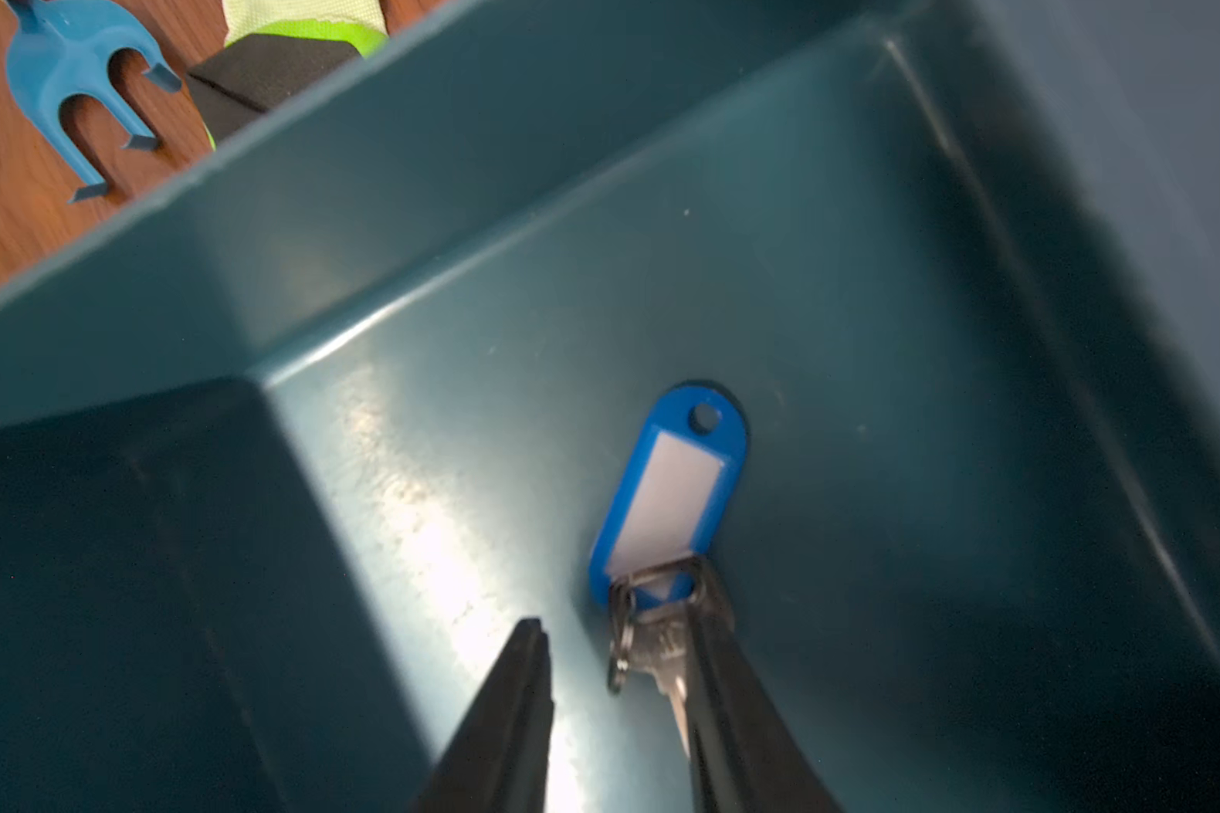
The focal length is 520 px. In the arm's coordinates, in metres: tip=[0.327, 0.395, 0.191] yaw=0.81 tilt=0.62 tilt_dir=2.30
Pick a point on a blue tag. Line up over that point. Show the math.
Blue tag: pixel (671, 504)
Where the gripper would land: (588, 609)
Offset right in the picture: about 0.018 m
Offset up in the picture: about 0.022 m
Picture right, in the arm's axes = (cos(yaw), sin(yaw)) = (cos(0.81), sin(0.81)) = (0.689, 0.724)
Picture up, in the arm's axes = (-sin(yaw), cos(yaw)) = (-0.724, 0.689)
Move = offset right * picture right + offset up * picture up = 0.018 * (0.689, 0.724) + 0.022 * (-0.724, 0.689) = (-0.004, 0.028) m
Target = tip + move = (0.327, 0.395) + (-0.004, 0.028) = (0.323, 0.423) m
Distance to move = sqrt((-0.004)^2 + 0.028^2) = 0.028 m
Lined up already (within 0.02 m)? 0.028 >= 0.02, so no
